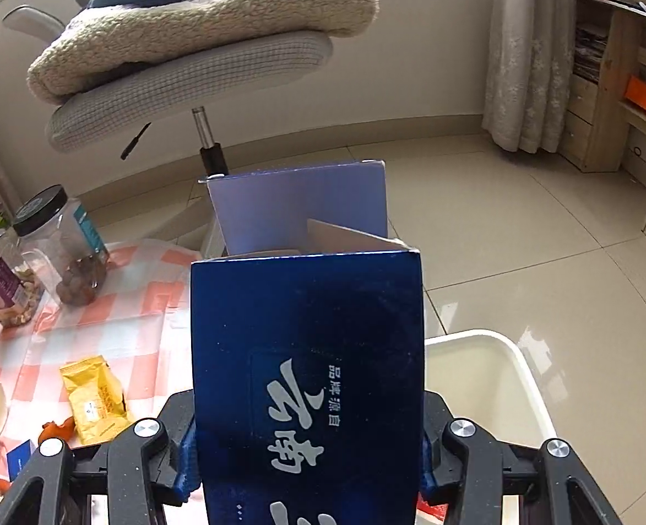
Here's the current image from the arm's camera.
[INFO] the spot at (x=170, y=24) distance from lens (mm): 332
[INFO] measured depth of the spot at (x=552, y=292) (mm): 652
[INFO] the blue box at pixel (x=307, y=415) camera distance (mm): 75
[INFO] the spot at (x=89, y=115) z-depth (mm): 345
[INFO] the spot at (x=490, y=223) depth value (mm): 845
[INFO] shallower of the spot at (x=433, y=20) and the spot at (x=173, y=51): spot at (x=173, y=51)
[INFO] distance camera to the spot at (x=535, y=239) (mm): 781
